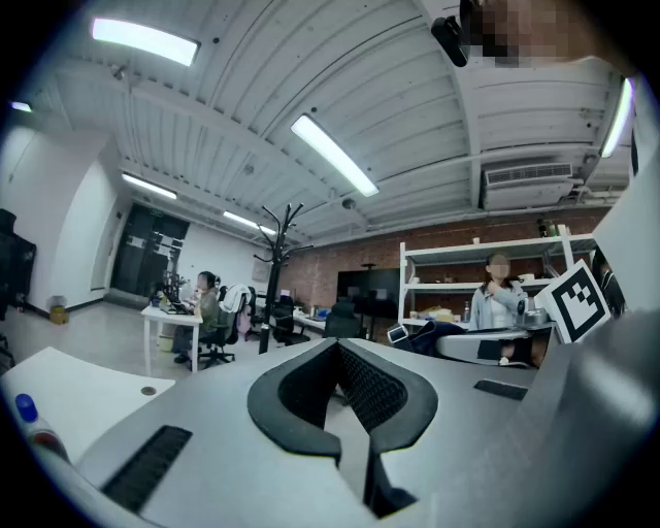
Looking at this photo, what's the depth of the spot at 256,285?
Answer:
~4.84 m
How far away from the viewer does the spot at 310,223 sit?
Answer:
~3.72 m
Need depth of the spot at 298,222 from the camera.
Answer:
~3.70 m
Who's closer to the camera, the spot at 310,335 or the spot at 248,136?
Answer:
the spot at 248,136
